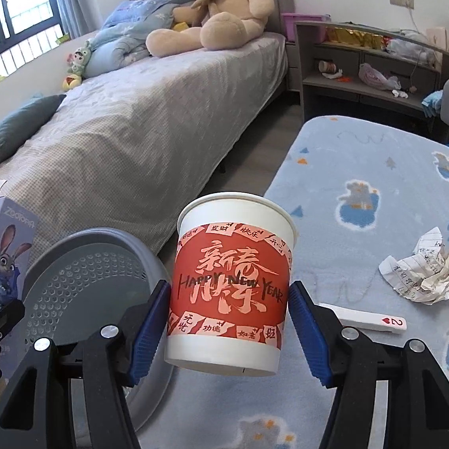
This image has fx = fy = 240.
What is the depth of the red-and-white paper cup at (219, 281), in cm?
11.1
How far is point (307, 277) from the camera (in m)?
0.222
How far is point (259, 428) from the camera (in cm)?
14.0
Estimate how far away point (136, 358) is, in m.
0.065
